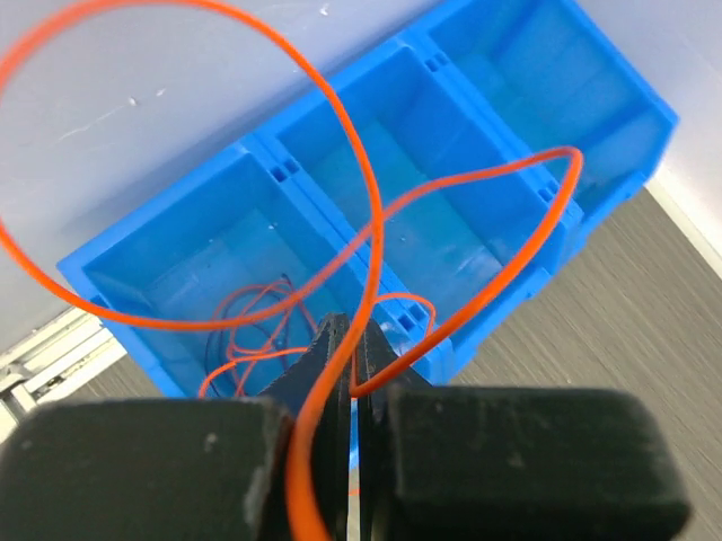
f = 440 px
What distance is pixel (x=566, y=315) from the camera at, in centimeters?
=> 45.0 cm
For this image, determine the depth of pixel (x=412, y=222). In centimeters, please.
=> 43.5 cm
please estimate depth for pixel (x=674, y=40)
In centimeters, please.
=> 41.9 cm
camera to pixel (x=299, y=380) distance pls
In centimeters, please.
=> 8.9 cm
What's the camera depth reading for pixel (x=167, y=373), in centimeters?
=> 27.1 cm
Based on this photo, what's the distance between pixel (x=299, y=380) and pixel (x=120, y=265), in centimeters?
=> 26.9 cm
